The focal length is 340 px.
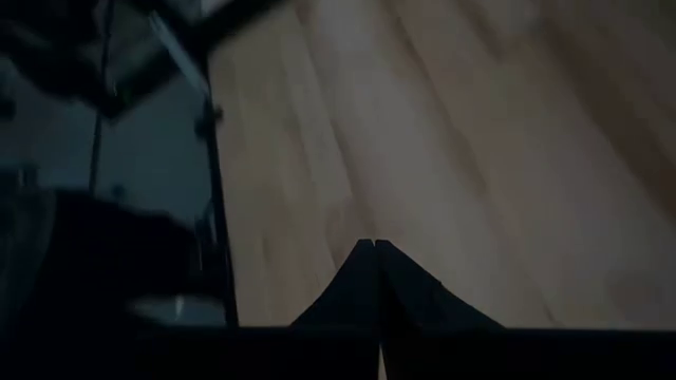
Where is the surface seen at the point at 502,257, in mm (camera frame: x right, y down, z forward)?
(152, 62, 320)

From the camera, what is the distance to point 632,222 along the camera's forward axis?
28.4 centimetres

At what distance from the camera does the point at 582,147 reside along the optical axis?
1.042 ft

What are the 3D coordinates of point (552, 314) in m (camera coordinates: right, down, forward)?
(0.182, 0.105, 0.290)

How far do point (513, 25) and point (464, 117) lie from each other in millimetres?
122

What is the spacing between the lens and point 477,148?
0.361 metres

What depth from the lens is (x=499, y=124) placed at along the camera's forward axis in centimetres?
35.9

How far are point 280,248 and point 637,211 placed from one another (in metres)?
0.365

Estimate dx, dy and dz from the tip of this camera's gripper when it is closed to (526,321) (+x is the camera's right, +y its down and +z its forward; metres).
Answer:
(0.152, 0.095, 0.187)

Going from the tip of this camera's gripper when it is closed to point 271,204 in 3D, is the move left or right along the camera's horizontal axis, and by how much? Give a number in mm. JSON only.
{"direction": "left", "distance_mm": 103}

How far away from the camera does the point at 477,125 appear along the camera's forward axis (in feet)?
1.211

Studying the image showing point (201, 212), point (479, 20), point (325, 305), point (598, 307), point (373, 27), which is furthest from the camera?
point (201, 212)

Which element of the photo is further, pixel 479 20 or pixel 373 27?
pixel 373 27

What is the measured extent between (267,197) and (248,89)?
205mm

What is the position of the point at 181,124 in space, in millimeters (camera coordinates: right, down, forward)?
(-288, -122, 618)

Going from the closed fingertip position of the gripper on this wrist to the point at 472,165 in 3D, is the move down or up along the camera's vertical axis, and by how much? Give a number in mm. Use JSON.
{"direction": "up", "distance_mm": 46}

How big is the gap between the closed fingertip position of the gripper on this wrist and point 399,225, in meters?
0.272

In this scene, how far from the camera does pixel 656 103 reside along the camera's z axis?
0.301 meters

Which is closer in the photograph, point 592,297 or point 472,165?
point 592,297

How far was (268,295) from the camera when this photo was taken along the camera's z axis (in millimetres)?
423

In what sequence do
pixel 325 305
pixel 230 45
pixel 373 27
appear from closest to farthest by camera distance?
pixel 325 305
pixel 373 27
pixel 230 45

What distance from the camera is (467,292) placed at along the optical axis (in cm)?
32.5

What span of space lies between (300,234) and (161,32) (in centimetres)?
43.0

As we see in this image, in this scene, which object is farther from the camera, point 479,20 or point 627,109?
point 479,20

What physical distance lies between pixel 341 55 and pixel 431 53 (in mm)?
132

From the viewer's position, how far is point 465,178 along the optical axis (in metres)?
0.358

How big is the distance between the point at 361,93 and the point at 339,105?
3.4cm
